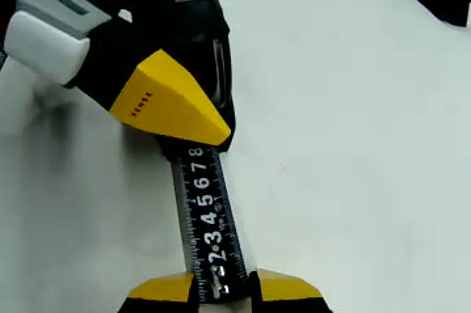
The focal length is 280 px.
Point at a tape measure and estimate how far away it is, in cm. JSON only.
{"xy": [209, 229], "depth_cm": 12.2}
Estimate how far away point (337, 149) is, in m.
0.162
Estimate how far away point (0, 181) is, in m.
0.153
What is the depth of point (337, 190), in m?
0.147
